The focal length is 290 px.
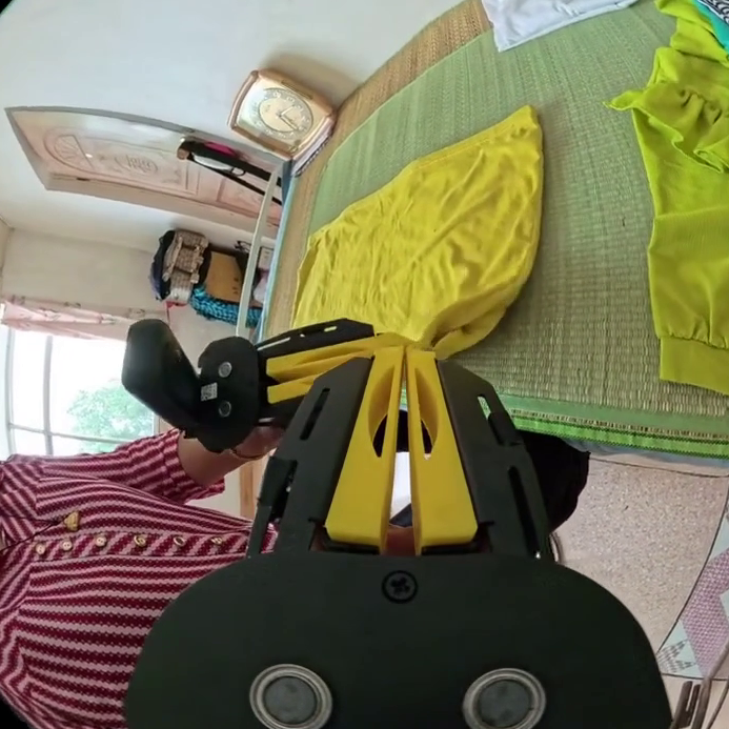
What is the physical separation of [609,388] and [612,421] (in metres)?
0.027

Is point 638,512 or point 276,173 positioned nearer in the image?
point 638,512

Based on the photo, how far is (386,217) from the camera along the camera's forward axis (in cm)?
50.6

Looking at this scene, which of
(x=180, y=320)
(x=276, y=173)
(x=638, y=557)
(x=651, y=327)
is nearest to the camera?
(x=651, y=327)

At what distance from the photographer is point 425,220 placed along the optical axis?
40.8cm

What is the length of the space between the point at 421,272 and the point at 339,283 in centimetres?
26.1

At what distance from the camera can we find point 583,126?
206 millimetres

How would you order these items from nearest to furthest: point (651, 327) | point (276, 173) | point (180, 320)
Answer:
point (651, 327) → point (276, 173) → point (180, 320)

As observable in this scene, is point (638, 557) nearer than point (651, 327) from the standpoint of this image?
No

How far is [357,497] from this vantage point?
6.8 centimetres

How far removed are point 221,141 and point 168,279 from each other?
122.8 cm

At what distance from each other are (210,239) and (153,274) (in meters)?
0.565

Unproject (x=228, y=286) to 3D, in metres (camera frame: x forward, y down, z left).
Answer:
(2.305, -0.637, 1.147)

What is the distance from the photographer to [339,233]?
0.651 metres

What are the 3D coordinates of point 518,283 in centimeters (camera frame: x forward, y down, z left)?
(26.7, -8.3, -15.5)

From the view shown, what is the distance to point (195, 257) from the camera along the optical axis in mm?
2009

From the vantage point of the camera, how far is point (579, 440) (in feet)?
0.698

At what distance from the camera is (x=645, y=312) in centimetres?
16.8

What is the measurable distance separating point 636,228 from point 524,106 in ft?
0.755

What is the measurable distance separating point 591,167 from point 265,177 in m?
1.385

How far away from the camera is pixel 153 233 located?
2028 millimetres

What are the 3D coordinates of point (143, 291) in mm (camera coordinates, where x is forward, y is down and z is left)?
(2391, -674, 2155)

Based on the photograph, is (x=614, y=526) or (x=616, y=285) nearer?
(x=616, y=285)
